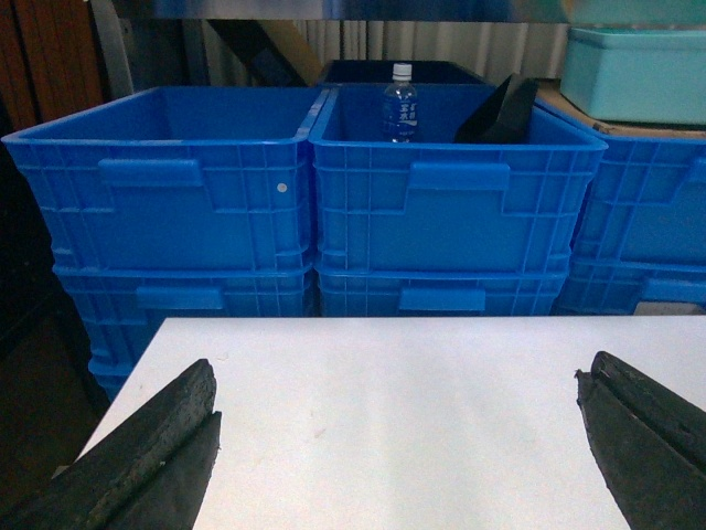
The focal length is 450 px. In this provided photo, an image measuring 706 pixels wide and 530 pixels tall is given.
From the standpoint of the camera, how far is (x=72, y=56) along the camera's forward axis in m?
0.752

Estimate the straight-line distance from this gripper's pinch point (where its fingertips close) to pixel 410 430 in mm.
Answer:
324

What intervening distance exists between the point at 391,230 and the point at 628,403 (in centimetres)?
42.8

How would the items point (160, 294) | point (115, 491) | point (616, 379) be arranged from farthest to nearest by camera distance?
point (160, 294) > point (616, 379) > point (115, 491)

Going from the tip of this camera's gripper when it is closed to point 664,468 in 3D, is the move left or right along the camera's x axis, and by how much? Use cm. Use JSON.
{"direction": "right", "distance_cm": 4.6}

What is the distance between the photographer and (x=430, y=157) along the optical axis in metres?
0.459

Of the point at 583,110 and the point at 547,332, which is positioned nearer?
the point at 547,332

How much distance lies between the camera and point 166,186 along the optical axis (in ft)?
1.512

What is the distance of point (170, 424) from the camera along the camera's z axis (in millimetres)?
79

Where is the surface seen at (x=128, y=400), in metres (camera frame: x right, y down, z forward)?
(-0.225, 0.122, 0.427)

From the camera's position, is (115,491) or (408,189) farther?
(408,189)

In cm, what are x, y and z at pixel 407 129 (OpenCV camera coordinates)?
(7.8, -24.9, 76.8)

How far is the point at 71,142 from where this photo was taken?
0.447 m

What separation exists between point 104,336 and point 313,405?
33.6 cm

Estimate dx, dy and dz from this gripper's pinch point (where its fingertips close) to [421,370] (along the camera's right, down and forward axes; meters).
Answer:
(0.054, 0.078, 0.368)

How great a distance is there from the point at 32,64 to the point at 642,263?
986 mm

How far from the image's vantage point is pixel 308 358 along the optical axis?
481mm

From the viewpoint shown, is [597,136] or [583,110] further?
[583,110]

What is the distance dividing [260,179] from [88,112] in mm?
289

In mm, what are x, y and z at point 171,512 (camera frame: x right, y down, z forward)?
(-35, 44, 82)

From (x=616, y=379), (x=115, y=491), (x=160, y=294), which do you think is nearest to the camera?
(x=115, y=491)

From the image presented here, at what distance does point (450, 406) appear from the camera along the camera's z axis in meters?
0.425

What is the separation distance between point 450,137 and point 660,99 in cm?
37.1

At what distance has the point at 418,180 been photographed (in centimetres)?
45.9

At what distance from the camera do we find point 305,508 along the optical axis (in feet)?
1.096

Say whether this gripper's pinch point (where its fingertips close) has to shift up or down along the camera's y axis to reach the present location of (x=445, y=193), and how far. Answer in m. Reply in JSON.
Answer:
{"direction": "up", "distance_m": 0.110}

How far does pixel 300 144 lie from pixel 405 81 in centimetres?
36.5
